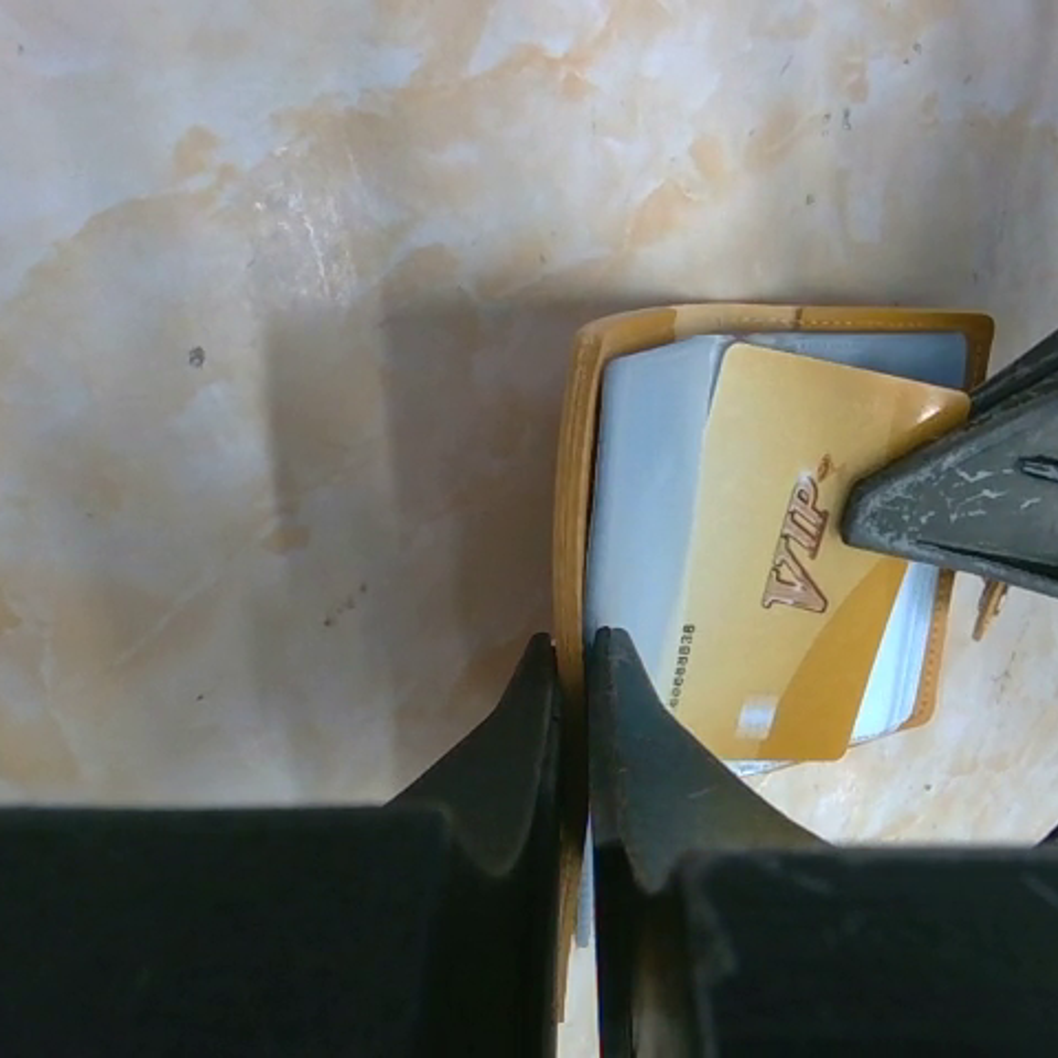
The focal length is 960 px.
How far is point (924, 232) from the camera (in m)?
0.225
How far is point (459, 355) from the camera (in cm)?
15.3
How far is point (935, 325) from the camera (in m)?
0.207
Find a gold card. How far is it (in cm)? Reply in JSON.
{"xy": [818, 419], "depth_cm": 18.1}
